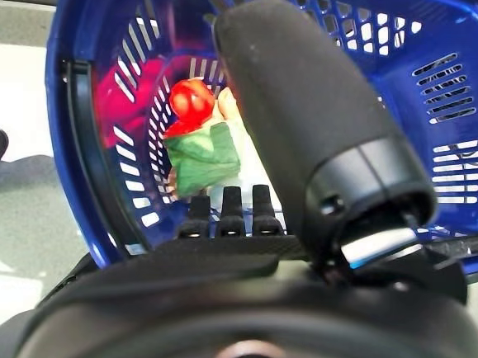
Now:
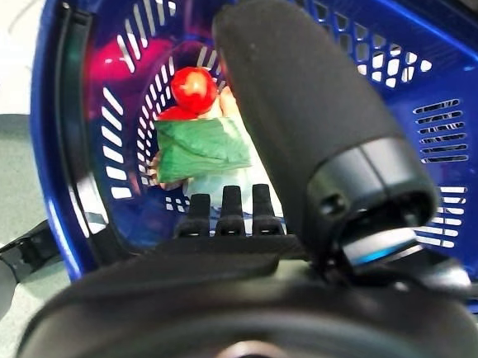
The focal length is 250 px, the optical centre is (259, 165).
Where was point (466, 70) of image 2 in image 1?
[458, 22]
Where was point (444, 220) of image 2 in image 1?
[465, 177]
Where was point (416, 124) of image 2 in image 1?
[418, 86]
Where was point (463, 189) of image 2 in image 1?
[476, 142]
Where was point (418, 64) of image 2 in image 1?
[408, 27]
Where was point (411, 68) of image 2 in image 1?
[402, 32]
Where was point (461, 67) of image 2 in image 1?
[452, 20]
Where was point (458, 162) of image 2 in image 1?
[467, 115]
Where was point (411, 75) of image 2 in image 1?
[403, 39]
